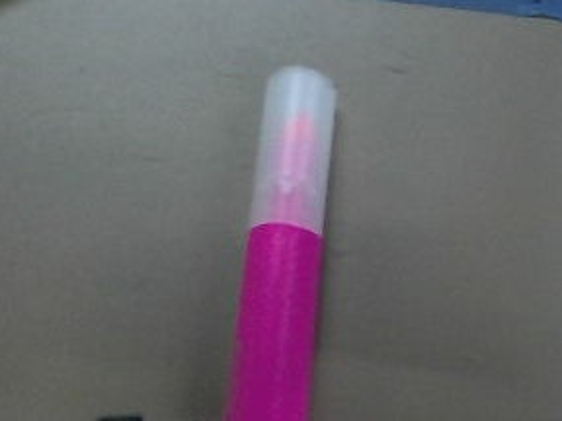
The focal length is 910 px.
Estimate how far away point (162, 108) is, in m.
0.207
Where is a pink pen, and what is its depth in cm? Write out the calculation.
Location: (274, 351)
Endpoints: (239, 319), (313, 327)
Size in pixels = √((313 - 239)² + (327 - 319)²) = 74 px
True size ≈ 1.5 cm
Distance = focal length × true size / size in pixels = 910 × 1.5 / 74 = 18.4 cm
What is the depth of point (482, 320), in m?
0.189
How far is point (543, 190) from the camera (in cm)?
20.1
